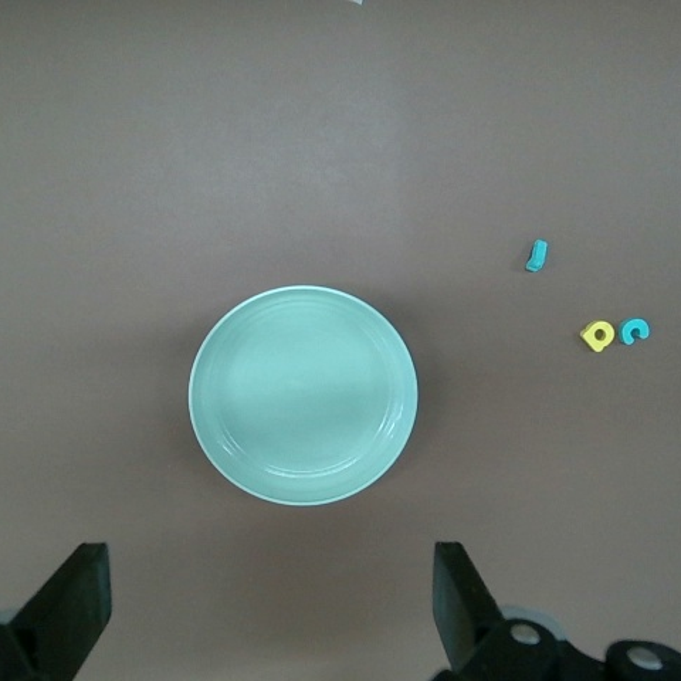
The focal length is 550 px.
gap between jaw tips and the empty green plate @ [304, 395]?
32.9 cm
